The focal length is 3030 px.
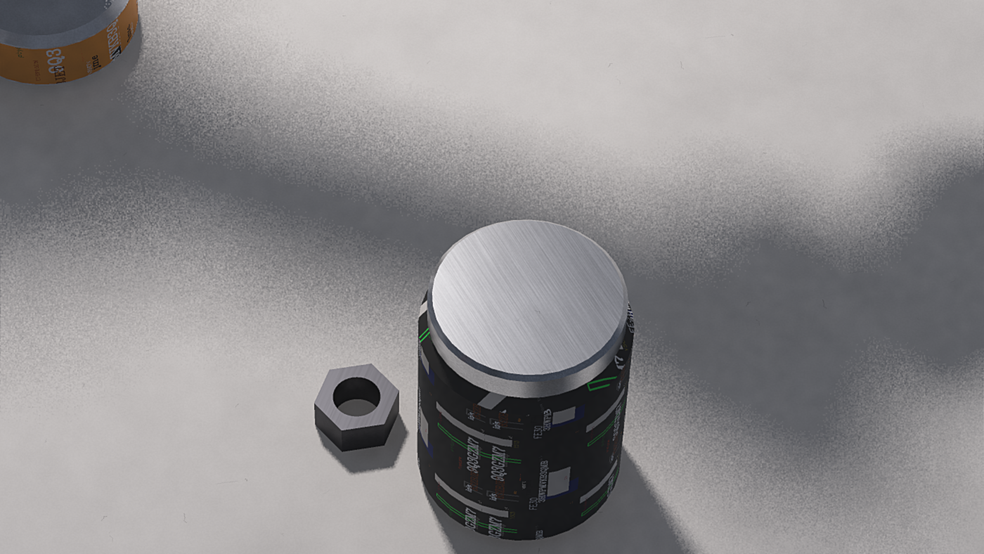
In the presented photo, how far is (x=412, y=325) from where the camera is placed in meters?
1.347

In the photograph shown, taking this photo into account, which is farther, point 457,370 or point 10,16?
point 10,16

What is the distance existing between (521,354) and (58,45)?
326 millimetres

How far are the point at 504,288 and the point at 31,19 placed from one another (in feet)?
1.034

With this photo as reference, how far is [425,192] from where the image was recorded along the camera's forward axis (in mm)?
1392

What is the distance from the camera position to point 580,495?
1.260m

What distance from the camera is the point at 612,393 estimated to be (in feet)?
3.994

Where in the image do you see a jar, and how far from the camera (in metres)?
(523,379), 1.186 metres

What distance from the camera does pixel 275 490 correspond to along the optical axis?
129.3cm

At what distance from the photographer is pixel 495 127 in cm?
141.6

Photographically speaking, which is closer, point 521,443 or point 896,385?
point 521,443

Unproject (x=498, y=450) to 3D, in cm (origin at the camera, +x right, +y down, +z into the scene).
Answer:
(0.3, 7.0, 122.1)

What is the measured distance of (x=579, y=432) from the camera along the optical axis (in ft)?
3.999

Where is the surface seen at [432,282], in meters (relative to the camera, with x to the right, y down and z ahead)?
(-0.024, 0.002, 1.212)

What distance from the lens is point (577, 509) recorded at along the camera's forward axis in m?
1.268

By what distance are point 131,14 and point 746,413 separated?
13.81 inches

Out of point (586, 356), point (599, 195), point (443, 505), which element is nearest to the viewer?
point (586, 356)

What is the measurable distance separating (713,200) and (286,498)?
0.824ft
